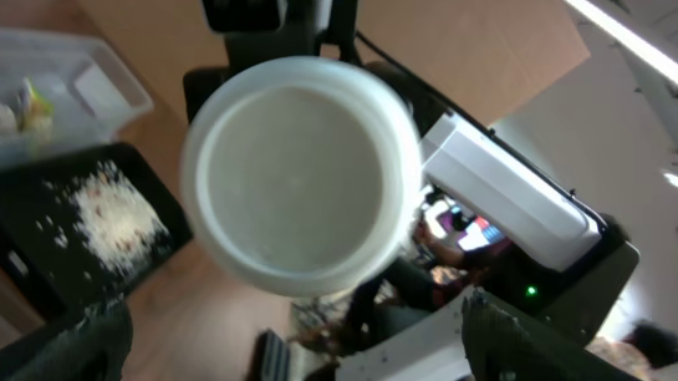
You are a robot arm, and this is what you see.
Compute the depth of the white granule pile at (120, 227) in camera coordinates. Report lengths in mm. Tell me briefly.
Close to 560 mm.

